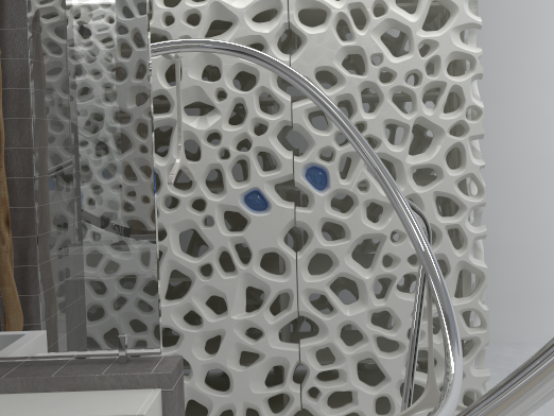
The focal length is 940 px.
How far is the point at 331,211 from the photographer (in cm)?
492

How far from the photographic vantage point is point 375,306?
16.1ft

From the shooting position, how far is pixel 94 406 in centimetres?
243

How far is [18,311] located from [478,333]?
2.84m

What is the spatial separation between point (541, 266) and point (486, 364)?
3.38 ft

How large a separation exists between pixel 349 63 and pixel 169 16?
130 centimetres

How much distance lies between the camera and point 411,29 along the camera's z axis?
15.8 feet

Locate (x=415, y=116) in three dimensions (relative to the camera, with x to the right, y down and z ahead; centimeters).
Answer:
(72, -48, 483)

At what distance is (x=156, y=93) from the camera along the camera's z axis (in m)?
4.93

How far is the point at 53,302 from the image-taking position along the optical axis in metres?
2.71

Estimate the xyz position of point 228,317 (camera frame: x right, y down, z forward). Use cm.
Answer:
(-25, 57, 496)

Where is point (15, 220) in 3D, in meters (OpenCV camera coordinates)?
(-0.73, 0.03, 2.69)

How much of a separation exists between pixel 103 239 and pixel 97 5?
65 cm

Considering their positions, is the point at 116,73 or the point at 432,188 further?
the point at 432,188

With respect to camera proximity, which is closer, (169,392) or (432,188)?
(169,392)

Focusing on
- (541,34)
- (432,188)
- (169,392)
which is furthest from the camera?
(541,34)

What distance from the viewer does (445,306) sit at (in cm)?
331

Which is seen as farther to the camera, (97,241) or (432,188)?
(432,188)

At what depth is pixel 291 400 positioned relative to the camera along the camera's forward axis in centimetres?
501

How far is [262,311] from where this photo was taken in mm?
4950

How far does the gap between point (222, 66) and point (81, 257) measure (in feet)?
7.75

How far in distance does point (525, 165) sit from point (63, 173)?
5.05m

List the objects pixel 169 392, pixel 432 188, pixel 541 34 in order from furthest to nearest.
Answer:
pixel 541 34
pixel 432 188
pixel 169 392
